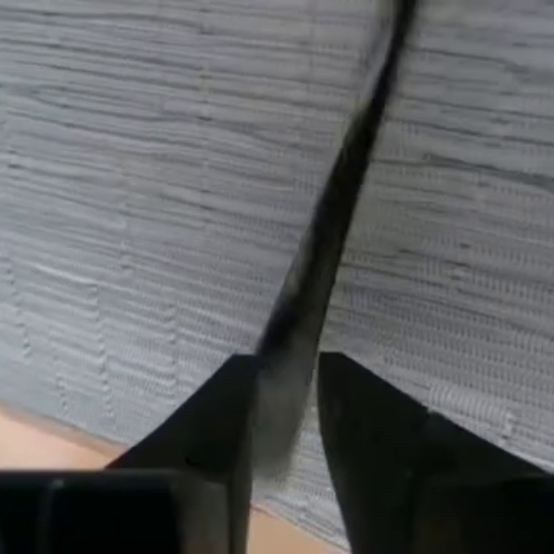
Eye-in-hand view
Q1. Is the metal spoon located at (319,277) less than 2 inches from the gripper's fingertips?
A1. yes

